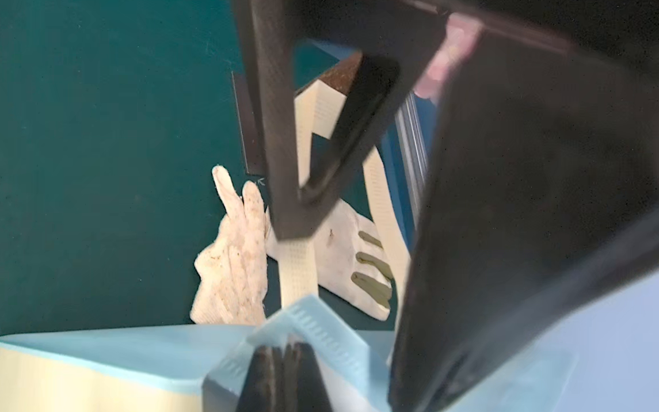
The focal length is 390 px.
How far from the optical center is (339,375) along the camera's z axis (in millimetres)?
113

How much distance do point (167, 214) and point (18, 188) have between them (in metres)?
0.138

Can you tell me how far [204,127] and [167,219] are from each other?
5.02 inches

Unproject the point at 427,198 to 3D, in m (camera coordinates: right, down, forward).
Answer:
(0.019, -0.002, 0.084)

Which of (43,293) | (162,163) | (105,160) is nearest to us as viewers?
(43,293)

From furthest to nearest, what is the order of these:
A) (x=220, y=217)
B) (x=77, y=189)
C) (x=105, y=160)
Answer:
(x=220, y=217), (x=105, y=160), (x=77, y=189)

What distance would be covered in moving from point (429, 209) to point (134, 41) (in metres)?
0.455

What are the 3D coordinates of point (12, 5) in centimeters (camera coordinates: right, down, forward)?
(-31.2, -18.3, 31.6)

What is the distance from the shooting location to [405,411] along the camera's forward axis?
0.356 feet

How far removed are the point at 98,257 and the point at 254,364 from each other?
0.311m

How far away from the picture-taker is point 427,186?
0.084 meters

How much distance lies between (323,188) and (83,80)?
0.360 m

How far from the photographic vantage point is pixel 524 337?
0.272 feet

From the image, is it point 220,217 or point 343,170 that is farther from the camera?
point 220,217

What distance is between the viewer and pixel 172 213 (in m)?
0.398

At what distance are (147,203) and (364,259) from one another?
347 mm

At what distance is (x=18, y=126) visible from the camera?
0.299m

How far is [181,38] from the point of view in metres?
0.471

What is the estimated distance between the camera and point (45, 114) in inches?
12.56

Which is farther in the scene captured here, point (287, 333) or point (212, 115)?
point (212, 115)

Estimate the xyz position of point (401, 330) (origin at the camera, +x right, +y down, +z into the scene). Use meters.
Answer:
(0.016, 0.027, 0.102)

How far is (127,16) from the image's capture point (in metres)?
0.416

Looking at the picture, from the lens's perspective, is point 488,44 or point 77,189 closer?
point 488,44
